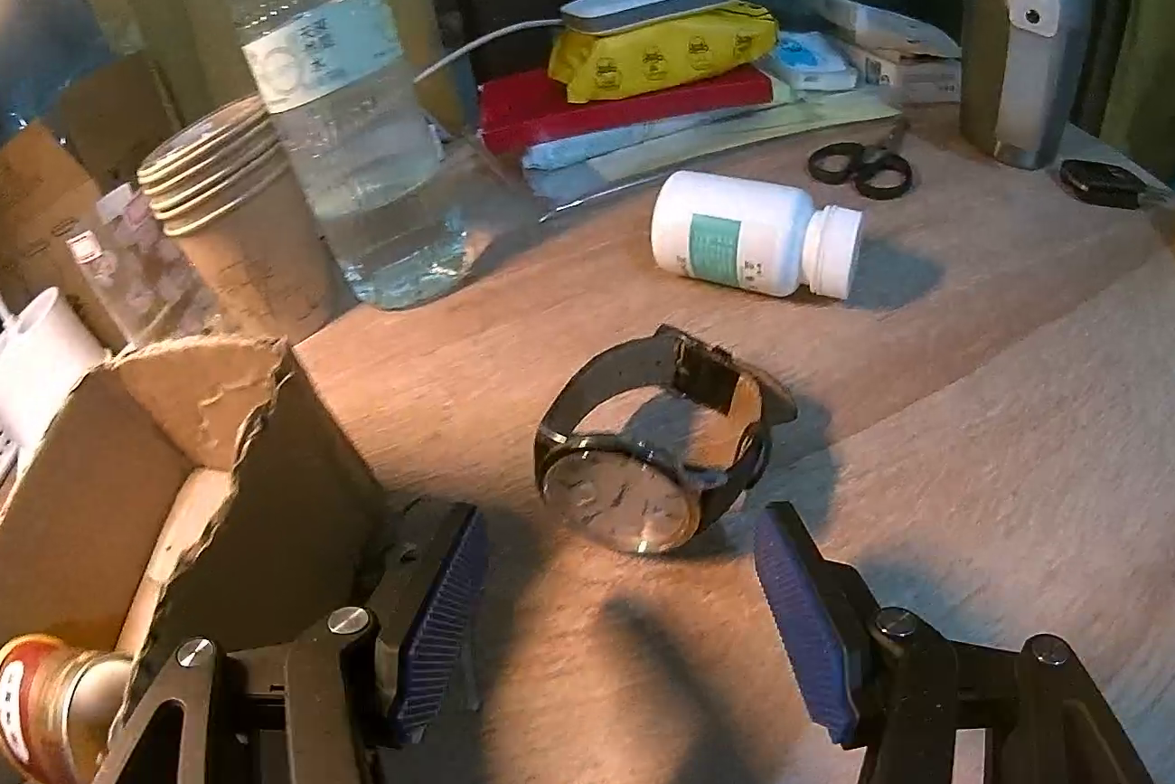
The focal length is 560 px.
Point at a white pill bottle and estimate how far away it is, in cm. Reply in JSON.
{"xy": [756, 237], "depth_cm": 19.0}
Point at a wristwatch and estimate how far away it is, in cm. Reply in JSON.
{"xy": [621, 490], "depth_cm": 13.1}
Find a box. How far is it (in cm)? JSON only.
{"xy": [194, 494], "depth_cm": 17.3}
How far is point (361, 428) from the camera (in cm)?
19.7
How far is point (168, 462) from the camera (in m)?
0.176
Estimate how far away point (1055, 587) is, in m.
0.115
